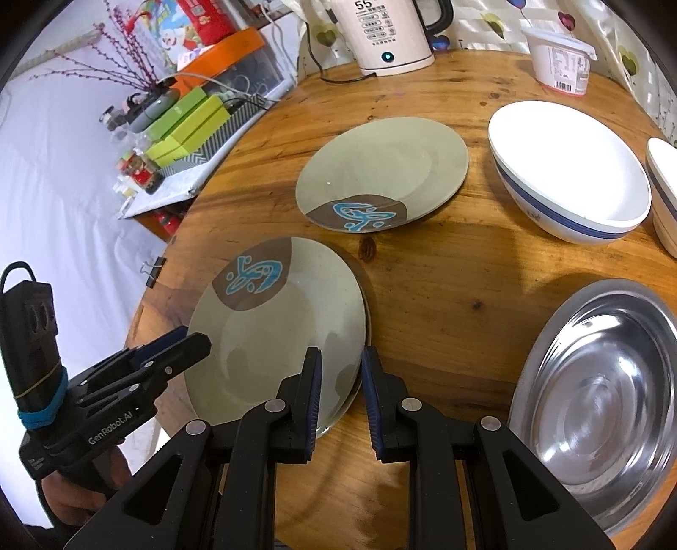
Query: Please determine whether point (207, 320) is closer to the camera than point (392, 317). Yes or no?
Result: No
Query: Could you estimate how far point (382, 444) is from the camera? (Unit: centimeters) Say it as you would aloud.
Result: Six centimetres
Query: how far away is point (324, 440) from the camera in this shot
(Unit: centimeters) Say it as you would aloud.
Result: Thirteen centimetres
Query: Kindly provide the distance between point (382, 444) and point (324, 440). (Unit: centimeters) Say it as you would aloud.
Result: Nine centimetres
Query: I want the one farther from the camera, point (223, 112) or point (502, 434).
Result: Point (223, 112)
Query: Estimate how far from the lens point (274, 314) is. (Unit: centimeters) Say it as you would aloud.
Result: Seventeen centimetres
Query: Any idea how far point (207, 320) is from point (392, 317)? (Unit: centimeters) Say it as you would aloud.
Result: Fourteen centimetres
